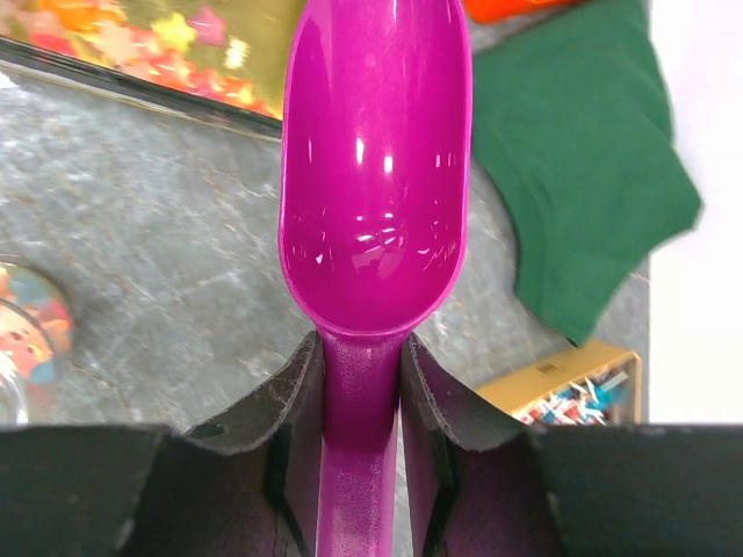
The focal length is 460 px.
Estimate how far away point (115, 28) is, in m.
0.234
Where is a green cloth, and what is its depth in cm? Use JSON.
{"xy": [571, 134], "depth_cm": 39.4}
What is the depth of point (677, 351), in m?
0.535
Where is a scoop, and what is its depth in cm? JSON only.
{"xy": [375, 165], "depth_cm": 14.4}
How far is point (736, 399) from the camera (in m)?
0.493
